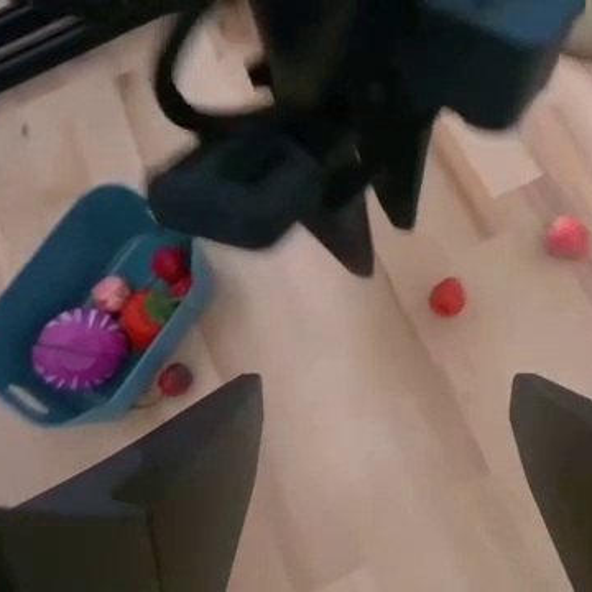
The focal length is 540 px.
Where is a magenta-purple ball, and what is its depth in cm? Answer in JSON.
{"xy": [79, 352], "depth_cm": 34.8}
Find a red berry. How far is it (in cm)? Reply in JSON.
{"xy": [449, 293], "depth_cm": 35.4}
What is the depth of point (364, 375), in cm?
36.0
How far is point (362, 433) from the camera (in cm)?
34.9
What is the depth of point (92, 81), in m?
0.48
